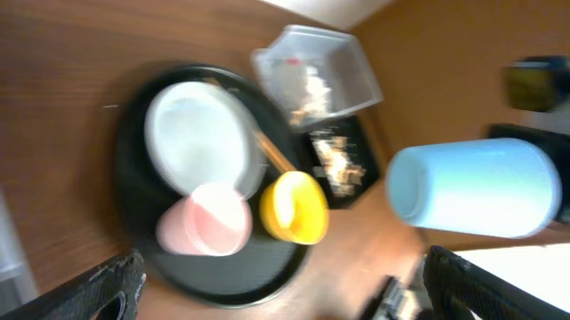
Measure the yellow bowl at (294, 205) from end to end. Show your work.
Physical size ≈ 11.6 cm
Edges: (294, 172), (294, 242)
Size in pixels = 242 - 172 = 70 px
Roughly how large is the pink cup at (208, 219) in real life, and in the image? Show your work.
Physical size ≈ 9.8 cm
Edges: (160, 219), (250, 219)
Size in pixels = 250 - 160 = 90 px
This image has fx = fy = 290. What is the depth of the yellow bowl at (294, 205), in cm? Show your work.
Distance = focal length * physical size / size in pixels = 290 * 11.6 / 70 = 48.1 cm
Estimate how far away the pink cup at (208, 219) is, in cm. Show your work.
Distance = focal length * physical size / size in pixels = 290 * 9.8 / 90 = 31.6 cm
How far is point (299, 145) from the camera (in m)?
0.582
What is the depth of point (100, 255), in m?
0.290
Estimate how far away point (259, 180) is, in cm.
45.4
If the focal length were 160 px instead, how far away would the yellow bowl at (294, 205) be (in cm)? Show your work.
Distance = focal length * physical size / size in pixels = 160 * 11.6 / 70 = 26.5 cm
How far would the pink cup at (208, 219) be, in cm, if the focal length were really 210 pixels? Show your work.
Distance = focal length * physical size / size in pixels = 210 * 9.8 / 90 = 22.9 cm
